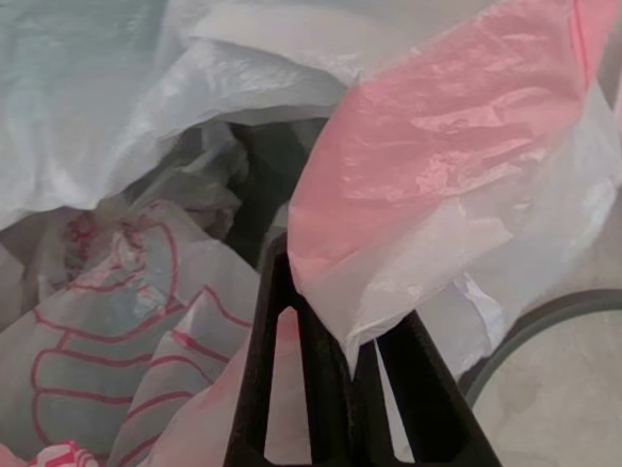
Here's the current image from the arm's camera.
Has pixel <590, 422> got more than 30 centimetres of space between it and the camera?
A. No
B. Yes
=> B
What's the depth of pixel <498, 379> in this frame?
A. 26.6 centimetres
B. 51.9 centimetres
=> B
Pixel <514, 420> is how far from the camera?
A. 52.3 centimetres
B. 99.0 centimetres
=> A
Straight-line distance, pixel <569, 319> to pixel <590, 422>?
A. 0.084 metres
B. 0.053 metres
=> A
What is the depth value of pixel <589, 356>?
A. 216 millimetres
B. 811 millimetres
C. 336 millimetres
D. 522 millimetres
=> D
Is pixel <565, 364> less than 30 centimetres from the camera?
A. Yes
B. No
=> B
